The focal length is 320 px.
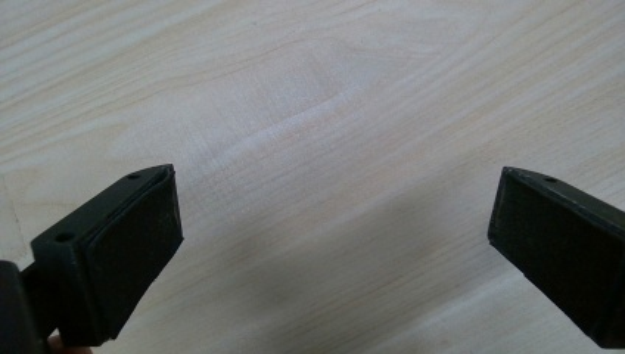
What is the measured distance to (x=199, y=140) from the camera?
5.18 inches

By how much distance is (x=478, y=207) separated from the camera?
12.2cm

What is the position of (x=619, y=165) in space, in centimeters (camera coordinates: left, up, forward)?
(-11.8, 0.4, 12.3)

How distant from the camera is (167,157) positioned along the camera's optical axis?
13.1 centimetres

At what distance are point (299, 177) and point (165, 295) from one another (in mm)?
69

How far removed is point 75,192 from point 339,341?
0.121m

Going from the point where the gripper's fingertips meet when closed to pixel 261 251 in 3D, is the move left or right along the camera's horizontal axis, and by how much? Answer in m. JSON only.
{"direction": "left", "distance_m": 0.030}

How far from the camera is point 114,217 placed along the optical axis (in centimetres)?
6.7

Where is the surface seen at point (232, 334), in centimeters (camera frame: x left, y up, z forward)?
(3.0, -5.9, 11.9)

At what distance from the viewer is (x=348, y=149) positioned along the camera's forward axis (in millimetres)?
128

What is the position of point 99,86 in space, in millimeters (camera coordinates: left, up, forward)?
(92, 39, 138)

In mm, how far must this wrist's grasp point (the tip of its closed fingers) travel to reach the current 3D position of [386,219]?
26

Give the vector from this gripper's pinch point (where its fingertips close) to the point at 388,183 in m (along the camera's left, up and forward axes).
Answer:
(-0.020, -0.001, 0.014)

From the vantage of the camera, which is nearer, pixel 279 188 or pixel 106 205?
pixel 106 205

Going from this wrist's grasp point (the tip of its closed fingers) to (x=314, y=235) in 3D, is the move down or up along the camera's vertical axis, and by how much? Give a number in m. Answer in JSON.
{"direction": "down", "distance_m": 0.020}

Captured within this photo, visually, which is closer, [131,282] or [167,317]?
[131,282]

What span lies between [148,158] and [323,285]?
0.088 metres

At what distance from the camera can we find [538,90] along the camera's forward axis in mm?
128

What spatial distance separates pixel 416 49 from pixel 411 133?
0.037 meters

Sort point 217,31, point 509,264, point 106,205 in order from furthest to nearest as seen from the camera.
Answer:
point 217,31 > point 509,264 > point 106,205

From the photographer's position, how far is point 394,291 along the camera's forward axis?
0.119 metres

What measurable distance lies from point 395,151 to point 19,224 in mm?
156

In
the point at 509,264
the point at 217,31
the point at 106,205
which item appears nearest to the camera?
the point at 106,205

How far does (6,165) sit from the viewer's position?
134mm

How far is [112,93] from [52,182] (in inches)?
1.74

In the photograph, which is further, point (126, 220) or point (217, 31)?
point (217, 31)

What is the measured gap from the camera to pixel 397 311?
0.386 feet
